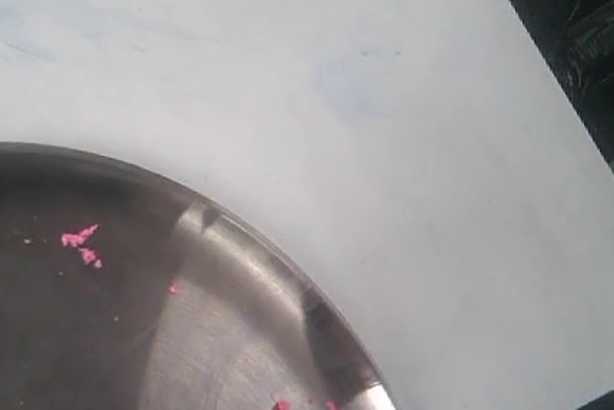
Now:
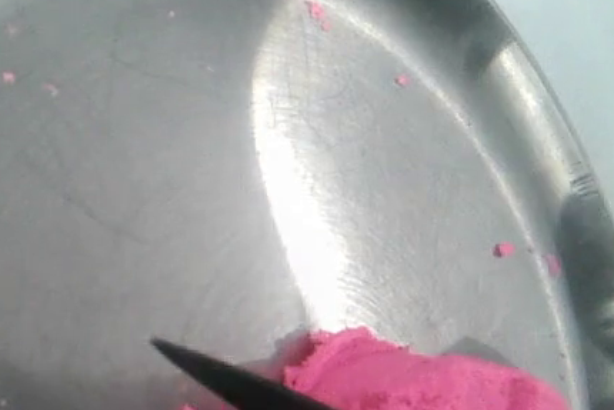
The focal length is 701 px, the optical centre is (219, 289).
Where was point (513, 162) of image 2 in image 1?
[282, 333]
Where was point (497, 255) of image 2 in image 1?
out of view
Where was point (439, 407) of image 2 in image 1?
out of view
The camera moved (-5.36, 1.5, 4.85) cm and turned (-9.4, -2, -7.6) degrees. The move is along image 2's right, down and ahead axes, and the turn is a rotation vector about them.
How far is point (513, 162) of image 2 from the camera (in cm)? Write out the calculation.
Match in image 1: (282, 333)
Lens distortion: small
Corrected for the turn = (282, 333) rotated by (9.4, 2, 7.6) degrees = (308, 228)
Parallax in x = 308 - 513 = -205 px
Pixels from centre = 308 - 219 = 89 px
Depth = (focal length * move right - pixels from centre * move ahead) / parallax = (701 * (-5.36) - 89 * 4.85) / (-205) = (-3757.36 - 431.65) / (-205) = -4189.01 / (-205) = 20.4 cm
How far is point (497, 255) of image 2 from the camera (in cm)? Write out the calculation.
Match in image 1: out of view, so can't triangulate
Depth ≈ 20.0 cm
